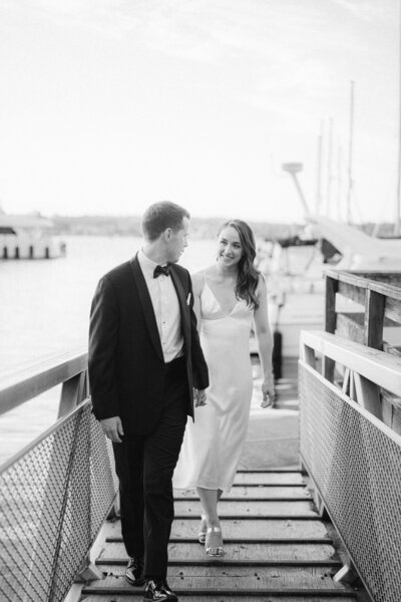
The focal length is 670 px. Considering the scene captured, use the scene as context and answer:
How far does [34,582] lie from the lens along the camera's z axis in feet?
7.93

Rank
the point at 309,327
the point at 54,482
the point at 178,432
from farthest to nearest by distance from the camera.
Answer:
the point at 309,327
the point at 178,432
the point at 54,482

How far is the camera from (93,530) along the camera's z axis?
135 inches

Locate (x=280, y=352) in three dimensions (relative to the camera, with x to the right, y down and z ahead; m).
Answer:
(2.32, 1.50, 19.33)

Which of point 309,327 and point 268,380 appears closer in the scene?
point 268,380

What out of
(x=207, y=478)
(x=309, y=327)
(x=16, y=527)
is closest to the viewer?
(x=16, y=527)

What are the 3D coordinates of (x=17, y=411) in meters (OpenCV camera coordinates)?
(-3.53, 2.14, 12.84)

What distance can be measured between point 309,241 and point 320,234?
10.9 metres

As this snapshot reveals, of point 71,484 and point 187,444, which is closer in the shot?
point 71,484

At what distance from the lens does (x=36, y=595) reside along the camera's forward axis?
242cm

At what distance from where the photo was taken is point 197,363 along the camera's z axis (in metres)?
3.41

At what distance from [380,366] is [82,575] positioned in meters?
1.82

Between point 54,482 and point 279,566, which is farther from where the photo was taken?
point 279,566

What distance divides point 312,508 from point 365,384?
5.68 feet

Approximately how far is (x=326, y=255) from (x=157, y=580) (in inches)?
1476

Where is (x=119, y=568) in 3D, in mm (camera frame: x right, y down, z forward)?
(-432, 1429, 3559)

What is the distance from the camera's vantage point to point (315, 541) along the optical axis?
12.8 ft

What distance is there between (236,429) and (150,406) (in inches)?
43.0

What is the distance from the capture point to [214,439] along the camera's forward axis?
13.2 feet

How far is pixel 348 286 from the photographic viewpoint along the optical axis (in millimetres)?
5223

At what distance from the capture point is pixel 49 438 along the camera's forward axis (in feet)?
8.29

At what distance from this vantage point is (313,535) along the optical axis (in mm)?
4070

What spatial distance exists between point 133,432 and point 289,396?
12.5 metres
